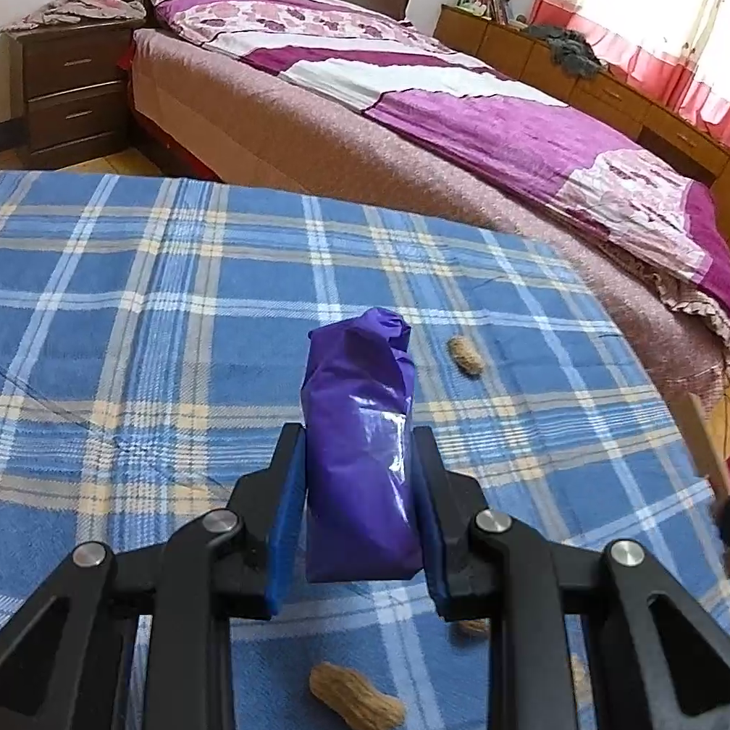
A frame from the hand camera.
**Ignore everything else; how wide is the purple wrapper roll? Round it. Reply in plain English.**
1 in

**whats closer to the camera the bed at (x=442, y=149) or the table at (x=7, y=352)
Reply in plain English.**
The table is closer.

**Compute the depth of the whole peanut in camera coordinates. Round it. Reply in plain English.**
Looks like 4 in.

